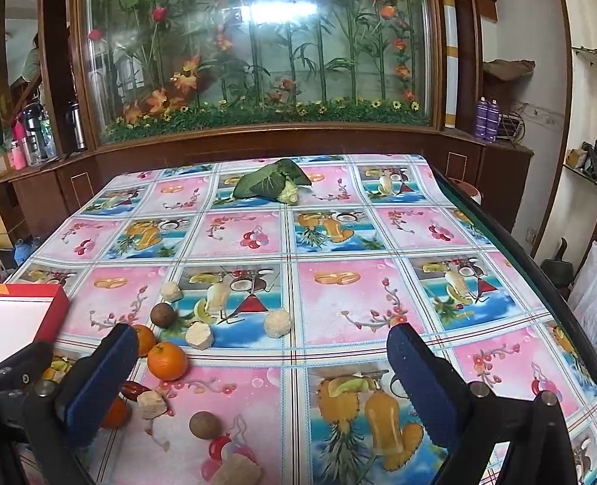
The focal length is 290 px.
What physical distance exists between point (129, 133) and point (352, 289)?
1.430 meters

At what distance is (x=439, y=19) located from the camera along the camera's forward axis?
0.996 m

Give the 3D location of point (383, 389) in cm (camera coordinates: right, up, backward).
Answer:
(7.4, -12.1, -21.7)

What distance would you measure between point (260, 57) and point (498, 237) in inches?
48.73

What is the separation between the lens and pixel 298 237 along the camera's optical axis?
0.419 metres

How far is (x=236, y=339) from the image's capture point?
0.264 m

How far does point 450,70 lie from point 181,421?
1.786 meters

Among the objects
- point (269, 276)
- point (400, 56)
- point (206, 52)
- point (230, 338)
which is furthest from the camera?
point (400, 56)

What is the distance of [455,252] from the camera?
384mm

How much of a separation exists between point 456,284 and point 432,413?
0.300m

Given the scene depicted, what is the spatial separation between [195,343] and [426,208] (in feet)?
1.470

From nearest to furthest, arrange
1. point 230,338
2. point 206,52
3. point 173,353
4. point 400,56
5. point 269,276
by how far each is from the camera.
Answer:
1. point 173,353
2. point 230,338
3. point 269,276
4. point 206,52
5. point 400,56

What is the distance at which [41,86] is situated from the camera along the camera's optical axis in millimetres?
1153

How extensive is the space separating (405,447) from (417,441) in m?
0.011

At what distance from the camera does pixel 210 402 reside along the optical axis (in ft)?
0.671

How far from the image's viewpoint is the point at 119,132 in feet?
4.063

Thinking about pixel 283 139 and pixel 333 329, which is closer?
pixel 333 329

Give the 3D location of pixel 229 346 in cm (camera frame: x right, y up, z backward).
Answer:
(-6.2, -9.7, -25.7)

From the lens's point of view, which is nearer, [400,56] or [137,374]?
[137,374]

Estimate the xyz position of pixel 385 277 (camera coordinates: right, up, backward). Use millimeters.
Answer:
(105, -41, -342)

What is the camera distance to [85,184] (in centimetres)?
124.6

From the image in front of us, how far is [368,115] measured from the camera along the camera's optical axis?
131.1cm

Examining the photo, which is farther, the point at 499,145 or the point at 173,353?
the point at 499,145
